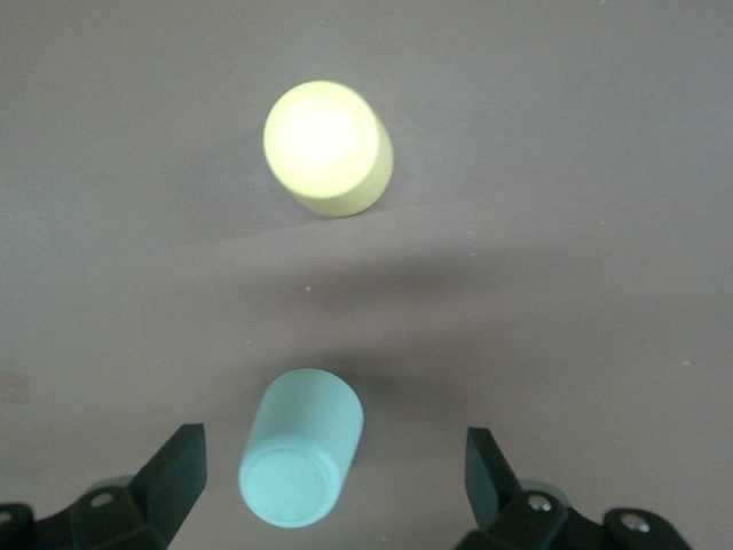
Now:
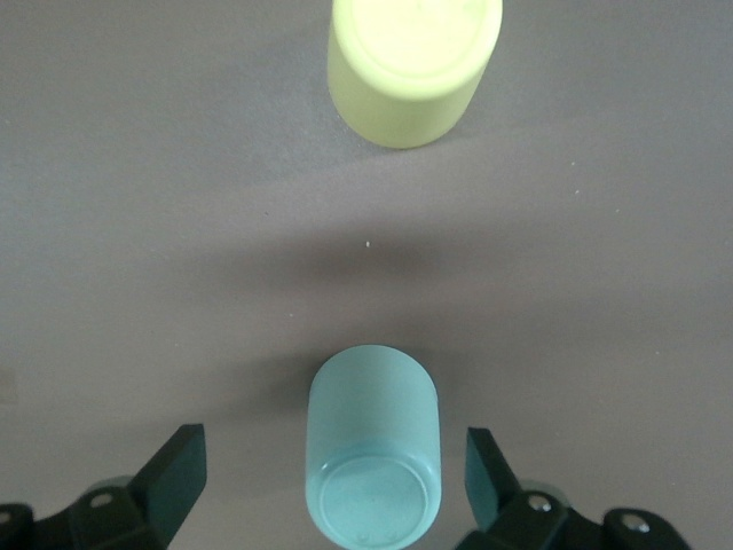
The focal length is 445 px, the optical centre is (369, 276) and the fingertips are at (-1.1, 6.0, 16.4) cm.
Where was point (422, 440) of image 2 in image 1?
[331, 443]
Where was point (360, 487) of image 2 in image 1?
[278, 476]
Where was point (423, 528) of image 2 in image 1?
[324, 510]
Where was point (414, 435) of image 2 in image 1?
[325, 439]
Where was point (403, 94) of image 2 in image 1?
[313, 195]
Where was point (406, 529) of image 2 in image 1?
[310, 509]
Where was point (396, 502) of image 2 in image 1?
[305, 489]
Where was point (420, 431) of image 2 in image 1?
[332, 436]
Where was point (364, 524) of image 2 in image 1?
[281, 504]
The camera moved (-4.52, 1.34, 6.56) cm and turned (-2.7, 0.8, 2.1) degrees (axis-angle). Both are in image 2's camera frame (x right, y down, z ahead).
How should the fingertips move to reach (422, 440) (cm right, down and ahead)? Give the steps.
In image 1: (331, 443)
Lens distortion: small
With the camera's turn undone = (331, 443) rotated by (2.7, -0.8, -2.1) degrees = (331, 421)
Shift in x = 331 - 422 = -91 px
Pixels from centre = 331 - 369 = -38 px
Depth = (focal length * move right - pixels from centre * move ahead) / shift = (445 * (-4.52) - (-38) * 6.56) / (-91) = (-2011.4 - (-249.28)) / (-91) = -1762.12 / (-91) = 19.4 cm
Right of the camera = (x - centre x) * depth / focal length = (422 - 369) * 19.4 / 445 = 2.3 cm
Down from the camera = (y - centre y) * depth / focal length = (440 - 276) * 19.4 / 445 = 7.1 cm
From the fingertips = (right, down, depth) - fingertips = (2.3, 7.1, 19.4) - (-1.1, 6.0, 16.4) = (3.4, 1.1, 3.0) cm
Between the fingers? no
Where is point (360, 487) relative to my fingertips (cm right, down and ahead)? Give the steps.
In image 1: (278, 476)
Lens distortion: small
With the camera's turn undone = (278, 476) rotated by (2.7, -0.8, -2.1) degrees = (280, 455)
Shift in x = 280 - 360 = -80 px
Pixels from centre = 280 - 369 = -89 px
Depth = (focal length * move right - pixels from centre * move ahead) / shift = (445 * (-4.52) - (-89) * 6.56) / (-80) = (-2011.4 - (-583.84)) / (-80) = -1427.56 / (-80) = 17.8 cm
Right of the camera = (x - centre x) * depth / focal length = (360 - 369) * 17.8 / 445 = -0.4 cm
Down from the camera = (y - centre y) * depth / focal length = (487 - 276) * 17.8 / 445 = 8.4 cm
From the fingertips = (right, down, depth) - fingertips = (-0.4, 8.4, 17.8) - (-1.1, 6.0, 16.4) = (0.7, 2.4, 1.4) cm
Between the fingers? no
